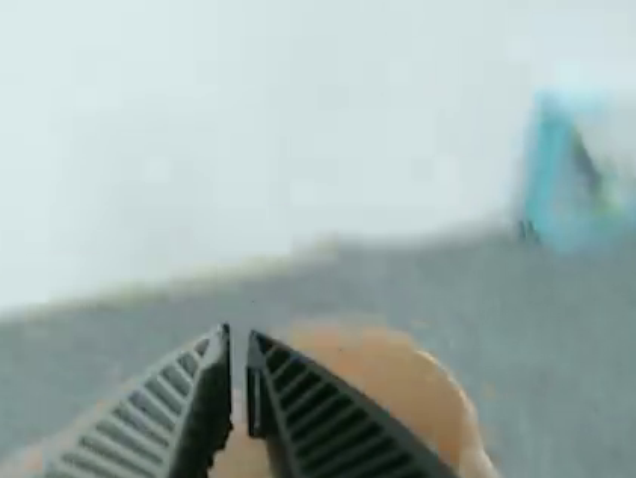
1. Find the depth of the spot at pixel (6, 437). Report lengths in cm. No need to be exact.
Around 35 cm.
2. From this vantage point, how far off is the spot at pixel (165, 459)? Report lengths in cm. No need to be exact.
It's roughly 9 cm from the lens.
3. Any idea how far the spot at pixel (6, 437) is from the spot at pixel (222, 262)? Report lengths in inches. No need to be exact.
The distance is about 7 in.
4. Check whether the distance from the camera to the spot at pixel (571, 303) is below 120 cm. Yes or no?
Yes
